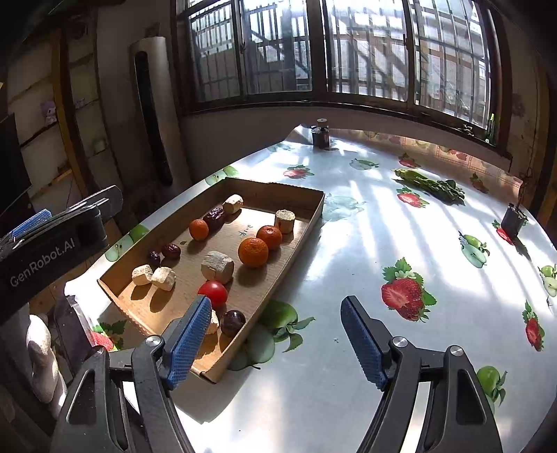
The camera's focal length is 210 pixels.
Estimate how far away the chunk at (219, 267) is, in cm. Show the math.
Physical size ≈ 3.7 cm
Endpoints: (201, 262), (233, 271)
Apparent size = √((233 - 201)² + (271 - 262)²) = 33 px
Depth = focal length × physical size / apparent size = 210 × 3.7 / 33 = 23.5 cm
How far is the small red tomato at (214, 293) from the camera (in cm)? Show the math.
Physical size ≈ 2.9 cm
Endpoints: (204, 283), (224, 303)
Apparent size = √((224 - 204)² + (303 - 283)²) = 28 px
Depth = focal length × physical size / apparent size = 210 × 2.9 / 28 = 21.8 cm
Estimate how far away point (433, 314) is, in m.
0.181
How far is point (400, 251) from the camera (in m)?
0.262
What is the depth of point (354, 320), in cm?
9.2
